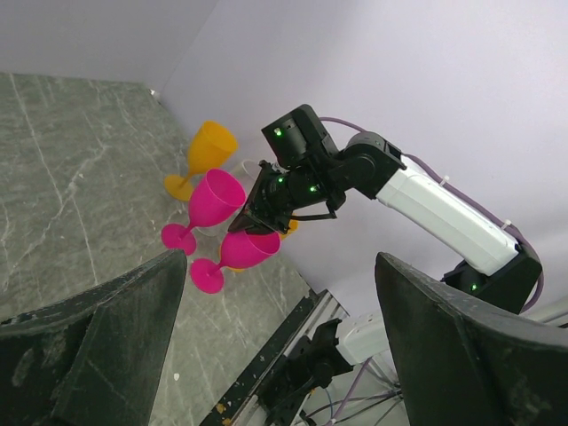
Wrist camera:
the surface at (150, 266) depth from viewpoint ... 124 millimeters
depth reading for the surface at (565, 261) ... 692 millimeters
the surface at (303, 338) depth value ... 725 millimeters
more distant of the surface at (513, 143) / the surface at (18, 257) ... The surface at (513, 143)
